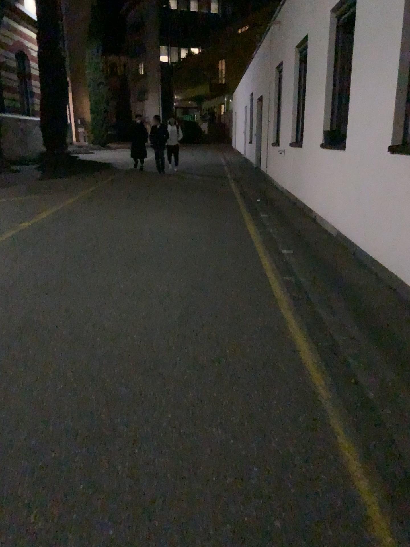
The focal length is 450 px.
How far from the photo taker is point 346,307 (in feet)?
11.8

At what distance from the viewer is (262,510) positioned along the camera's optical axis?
68.9 inches

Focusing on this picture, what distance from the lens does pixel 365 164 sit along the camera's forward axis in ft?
14.7

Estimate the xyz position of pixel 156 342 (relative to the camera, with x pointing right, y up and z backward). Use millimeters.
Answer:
(-330, -509, -3111)

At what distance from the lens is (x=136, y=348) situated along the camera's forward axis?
3016 millimetres

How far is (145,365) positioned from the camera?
9.20 feet

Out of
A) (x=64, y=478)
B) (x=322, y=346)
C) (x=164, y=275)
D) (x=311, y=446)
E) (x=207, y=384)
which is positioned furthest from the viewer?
(x=164, y=275)

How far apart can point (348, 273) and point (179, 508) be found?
3071 mm

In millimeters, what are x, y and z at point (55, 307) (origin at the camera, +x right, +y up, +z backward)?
(-1192, -322, -3650)

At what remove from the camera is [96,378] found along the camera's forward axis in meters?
2.64

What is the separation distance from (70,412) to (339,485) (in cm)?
133

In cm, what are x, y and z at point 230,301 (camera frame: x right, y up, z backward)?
(22, -29, -384)

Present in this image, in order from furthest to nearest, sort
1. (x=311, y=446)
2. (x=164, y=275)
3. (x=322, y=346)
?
(x=164, y=275) > (x=322, y=346) > (x=311, y=446)

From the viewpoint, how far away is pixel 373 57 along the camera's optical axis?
13.2 feet

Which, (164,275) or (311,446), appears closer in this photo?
(311,446)

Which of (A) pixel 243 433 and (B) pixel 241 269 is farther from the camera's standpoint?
(B) pixel 241 269

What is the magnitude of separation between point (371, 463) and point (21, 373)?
1959 millimetres

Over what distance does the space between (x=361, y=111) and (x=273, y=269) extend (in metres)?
1.72

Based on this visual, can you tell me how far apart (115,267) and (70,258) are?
0.61 metres

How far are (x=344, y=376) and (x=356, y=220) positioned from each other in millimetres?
2443

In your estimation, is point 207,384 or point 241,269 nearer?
point 207,384

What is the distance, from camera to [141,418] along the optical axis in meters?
2.29

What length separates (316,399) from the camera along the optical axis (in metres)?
2.46
